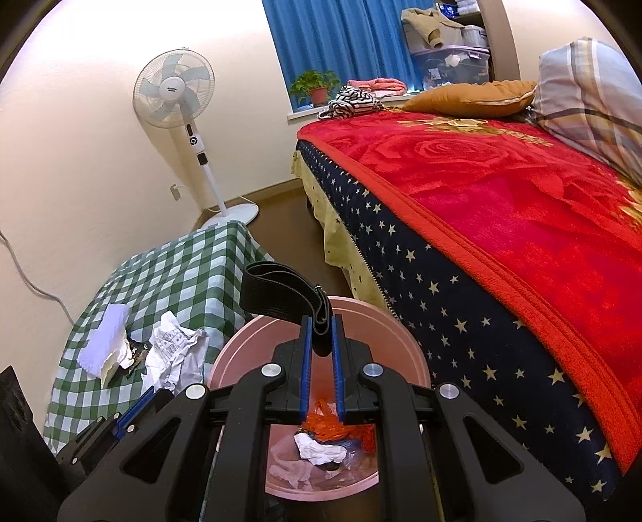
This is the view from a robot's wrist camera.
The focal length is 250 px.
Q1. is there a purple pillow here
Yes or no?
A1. no

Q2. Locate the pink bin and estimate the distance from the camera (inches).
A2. x=393, y=345, 10.9 inches

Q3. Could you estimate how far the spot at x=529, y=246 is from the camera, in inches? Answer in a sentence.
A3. Measured from the camera, the spot at x=529, y=246 is 5.0 inches away.

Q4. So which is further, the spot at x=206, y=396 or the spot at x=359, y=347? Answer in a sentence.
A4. For the spot at x=206, y=396 versus the spot at x=359, y=347, the deeper object is the spot at x=359, y=347.

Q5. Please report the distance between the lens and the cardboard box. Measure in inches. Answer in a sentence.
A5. This photo doesn't show any cardboard box.

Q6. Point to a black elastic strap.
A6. x=277, y=299

